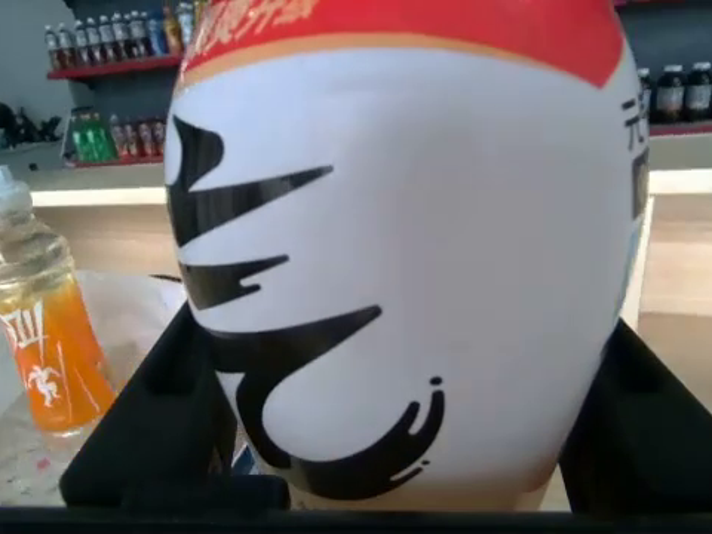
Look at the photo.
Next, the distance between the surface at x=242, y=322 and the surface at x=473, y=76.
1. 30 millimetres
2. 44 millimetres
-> 2
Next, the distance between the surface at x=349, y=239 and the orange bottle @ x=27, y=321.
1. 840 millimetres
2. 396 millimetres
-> 2
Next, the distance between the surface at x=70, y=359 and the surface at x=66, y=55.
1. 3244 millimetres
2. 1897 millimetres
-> 2
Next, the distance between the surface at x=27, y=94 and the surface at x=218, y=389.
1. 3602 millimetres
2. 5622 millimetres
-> 1
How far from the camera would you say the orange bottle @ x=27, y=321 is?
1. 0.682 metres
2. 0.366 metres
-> 2
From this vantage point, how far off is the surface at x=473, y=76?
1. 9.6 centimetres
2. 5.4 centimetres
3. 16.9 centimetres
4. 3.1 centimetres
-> 2
